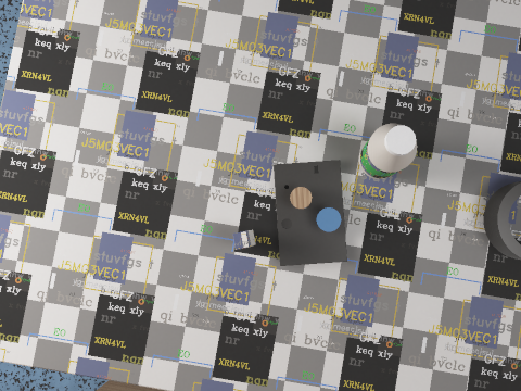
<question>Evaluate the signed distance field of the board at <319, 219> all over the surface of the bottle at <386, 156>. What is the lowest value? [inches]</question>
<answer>1.0</answer>
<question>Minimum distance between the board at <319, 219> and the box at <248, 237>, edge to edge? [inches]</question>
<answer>1.2</answer>
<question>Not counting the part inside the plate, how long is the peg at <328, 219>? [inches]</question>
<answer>0.9</answer>
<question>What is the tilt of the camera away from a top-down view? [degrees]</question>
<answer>7</answer>
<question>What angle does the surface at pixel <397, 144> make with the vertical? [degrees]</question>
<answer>89</answer>
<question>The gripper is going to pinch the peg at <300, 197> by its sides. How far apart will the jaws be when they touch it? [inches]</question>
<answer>1.1</answer>
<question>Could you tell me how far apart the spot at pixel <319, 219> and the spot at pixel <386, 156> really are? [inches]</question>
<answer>5.4</answer>
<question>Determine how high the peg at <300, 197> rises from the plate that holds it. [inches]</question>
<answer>1.2</answer>
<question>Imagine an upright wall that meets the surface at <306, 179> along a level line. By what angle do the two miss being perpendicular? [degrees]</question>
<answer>0</answer>
